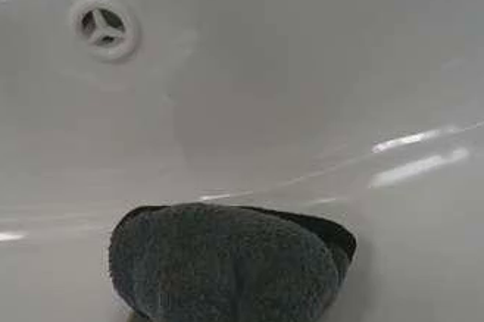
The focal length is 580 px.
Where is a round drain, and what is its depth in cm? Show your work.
Position in the image: (103, 24)
Edges: (79, 1), (130, 52)
Apparent size = √((130 - 79)² + (52 - 1)²) = 72 px
True size ≈ 2.8 cm
Distance from the camera = focal length · true size / apparent size = 580 · 2.8 / 72 = 22.6 cm
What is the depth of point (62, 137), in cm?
27.3
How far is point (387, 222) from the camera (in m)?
0.229
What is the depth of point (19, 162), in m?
0.284
